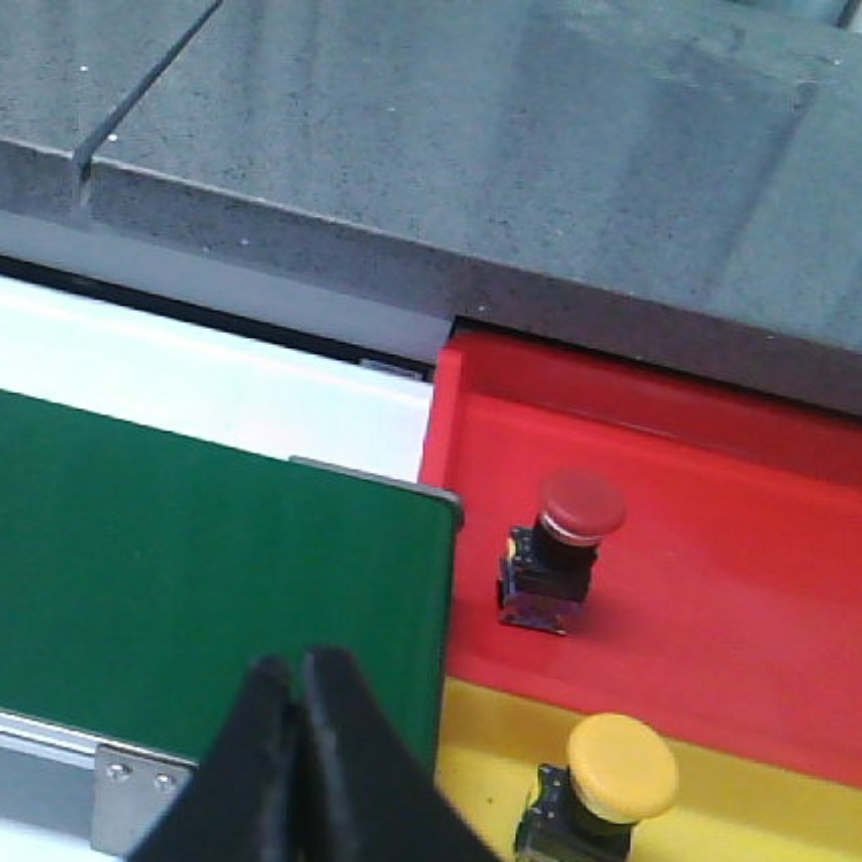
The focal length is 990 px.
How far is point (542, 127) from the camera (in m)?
0.683
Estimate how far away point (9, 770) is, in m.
0.380
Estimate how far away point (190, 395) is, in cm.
55.9
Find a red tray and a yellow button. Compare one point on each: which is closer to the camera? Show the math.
Red tray: pixel (762, 619), depth ≈ 49.9 cm
Yellow button: pixel (623, 764), depth ≈ 33.6 cm
Depths: 33.6 < 49.9
Answer: yellow button
